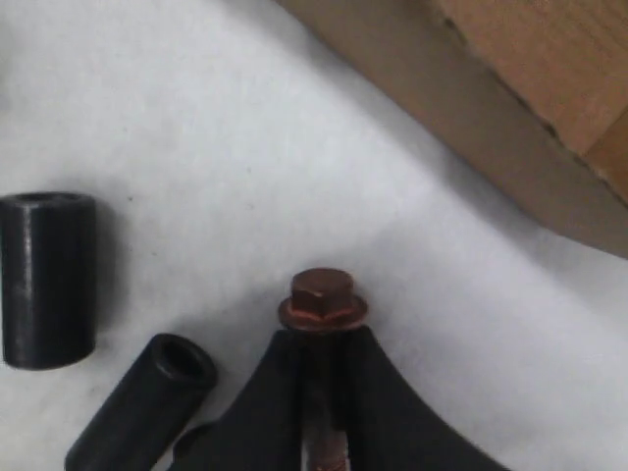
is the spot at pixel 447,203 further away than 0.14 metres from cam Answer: no
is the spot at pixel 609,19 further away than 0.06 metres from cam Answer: yes
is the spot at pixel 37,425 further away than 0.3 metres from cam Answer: no
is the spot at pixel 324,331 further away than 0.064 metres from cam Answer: yes
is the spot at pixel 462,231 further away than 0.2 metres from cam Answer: no
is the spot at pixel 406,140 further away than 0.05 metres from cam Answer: yes
